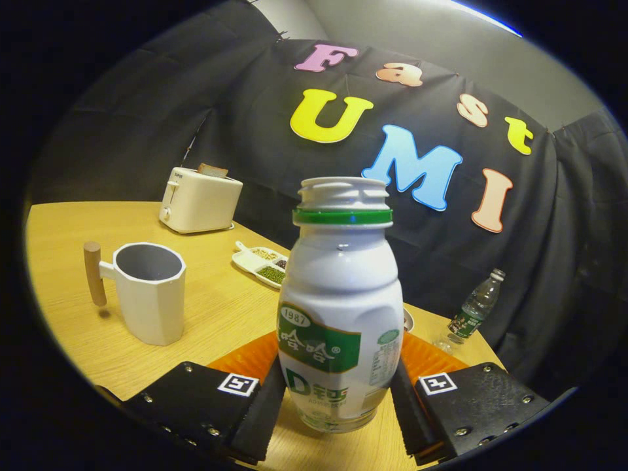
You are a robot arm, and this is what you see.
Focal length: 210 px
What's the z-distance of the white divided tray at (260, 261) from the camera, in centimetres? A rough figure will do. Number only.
48
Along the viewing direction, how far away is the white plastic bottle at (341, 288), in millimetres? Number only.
70
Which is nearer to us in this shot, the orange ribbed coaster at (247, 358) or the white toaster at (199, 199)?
orange ribbed coaster
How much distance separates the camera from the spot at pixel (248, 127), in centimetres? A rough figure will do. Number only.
83
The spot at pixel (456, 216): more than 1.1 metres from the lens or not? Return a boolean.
false
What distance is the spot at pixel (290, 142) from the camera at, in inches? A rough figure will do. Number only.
31
